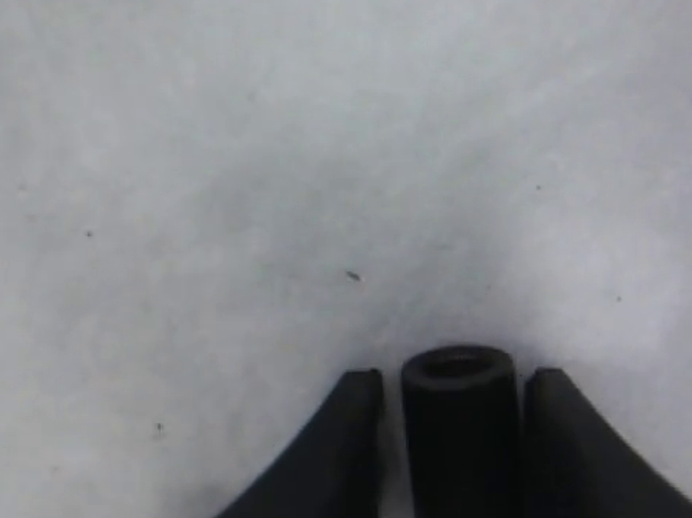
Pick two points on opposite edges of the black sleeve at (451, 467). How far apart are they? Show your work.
True size ≈ 1.7 cm
Opposite edges: (408, 471), (520, 463)
Apparent size = √((520 - 408)² + (471 - 463)²) = 112 px
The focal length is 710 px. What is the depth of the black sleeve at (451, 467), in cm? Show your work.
Distance = focal length × true size / apparent size = 710 × 1.7 / 112 = 10.8 cm
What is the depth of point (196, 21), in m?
0.108
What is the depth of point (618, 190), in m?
0.116
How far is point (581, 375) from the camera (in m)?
0.121
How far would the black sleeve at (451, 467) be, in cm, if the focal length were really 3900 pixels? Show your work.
Distance = focal length × true size / apparent size = 3900 × 1.7 / 112 = 59.2 cm
